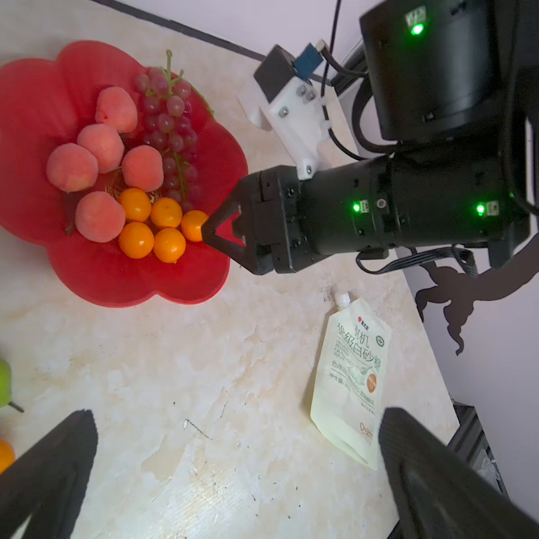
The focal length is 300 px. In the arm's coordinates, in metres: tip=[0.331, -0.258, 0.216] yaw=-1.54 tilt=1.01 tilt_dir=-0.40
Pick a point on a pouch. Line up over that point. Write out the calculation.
Pouch: pixel (352, 373)
Where the gripper would land: (96, 413)
Error right in the picture ≈ 0.330 m
Error up in the picture ≈ 0.039 m
Picture right, in the arm's axes = (cos(yaw), sin(yaw)) = (cos(-1.54), sin(-1.54)) = (0.031, -1.000)
Picture up, in the arm's axes = (-sin(yaw), cos(yaw)) = (1.000, 0.031)
Move = error right × picture right + error up × picture up = 0.330 × (0.031, -1.000) + 0.039 × (1.000, 0.031) = (0.049, -0.329) m
Goal = tip + move = (0.331, -0.258) + (0.049, -0.329) = (0.380, -0.587) m
Length of the move = √(0.049² + (-0.329)²) = 0.333 m
Already lined up (within 0.02 m)? 0.333 ≥ 0.02, so no
